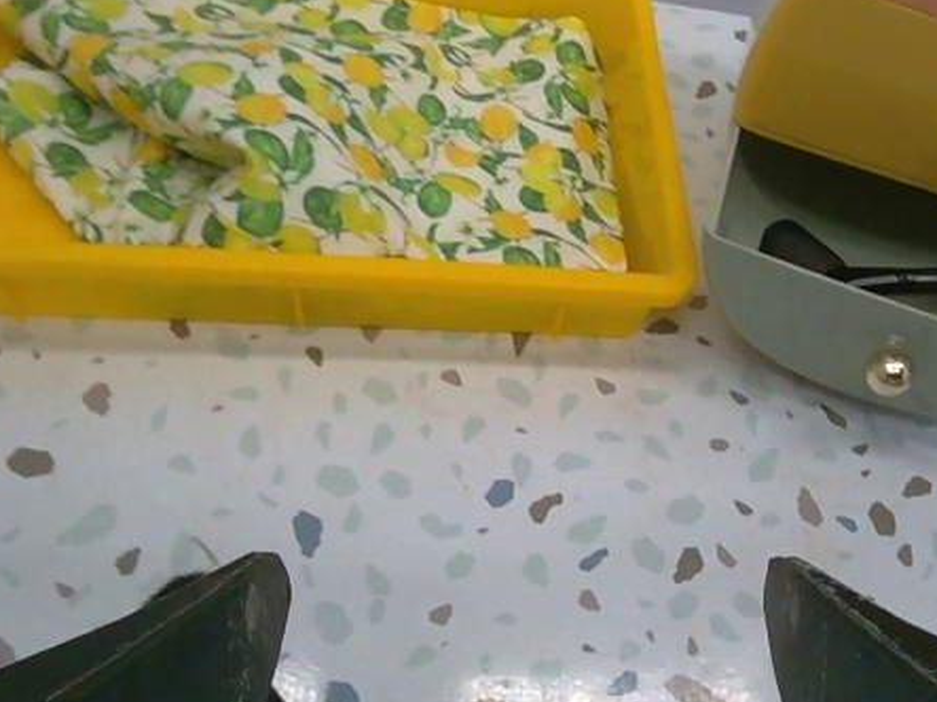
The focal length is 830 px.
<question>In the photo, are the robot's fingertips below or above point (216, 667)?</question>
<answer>In the photo, the robot's fingertips are above point (216, 667).</answer>
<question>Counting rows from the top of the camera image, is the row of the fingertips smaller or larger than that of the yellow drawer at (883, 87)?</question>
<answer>The row number is larger for the fingertips.</answer>
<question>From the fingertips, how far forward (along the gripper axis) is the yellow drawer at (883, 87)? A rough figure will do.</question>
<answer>Around 27 cm to go.</answer>
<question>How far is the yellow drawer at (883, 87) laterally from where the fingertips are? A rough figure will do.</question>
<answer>About 15 cm right.</answer>
